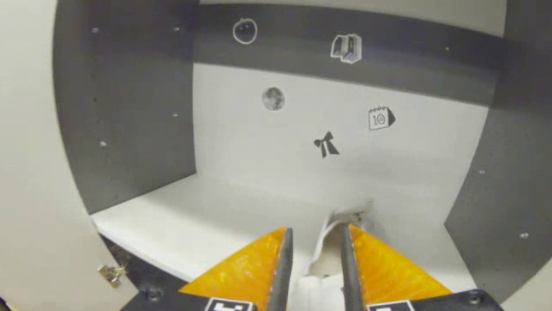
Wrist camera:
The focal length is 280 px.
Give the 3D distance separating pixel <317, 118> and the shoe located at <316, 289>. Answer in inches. Best guess: 11.6 inches.
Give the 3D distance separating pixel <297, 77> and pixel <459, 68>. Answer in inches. Best guess: 9.6 inches.
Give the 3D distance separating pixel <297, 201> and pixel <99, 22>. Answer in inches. Best guess: 17.5 inches.
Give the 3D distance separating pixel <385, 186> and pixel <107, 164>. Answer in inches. Best guess: 16.6 inches.
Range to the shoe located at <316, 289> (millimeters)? About 185 millimeters from the camera.
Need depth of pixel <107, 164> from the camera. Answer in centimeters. Roughly 32.4 centimeters from the viewpoint.
